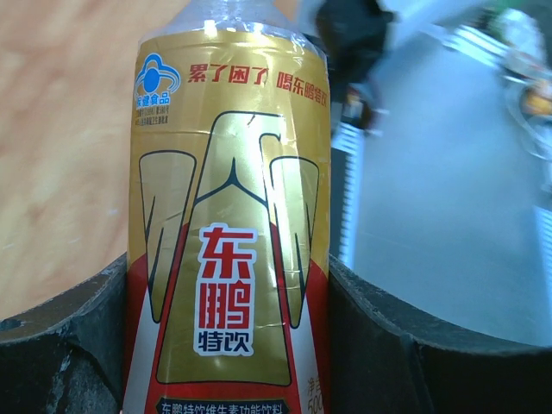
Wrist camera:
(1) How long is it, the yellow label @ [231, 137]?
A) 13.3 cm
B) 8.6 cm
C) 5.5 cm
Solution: B) 8.6 cm
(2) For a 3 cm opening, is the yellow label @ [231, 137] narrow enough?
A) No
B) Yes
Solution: A) No
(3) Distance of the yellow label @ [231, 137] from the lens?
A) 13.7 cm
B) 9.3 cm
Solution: B) 9.3 cm
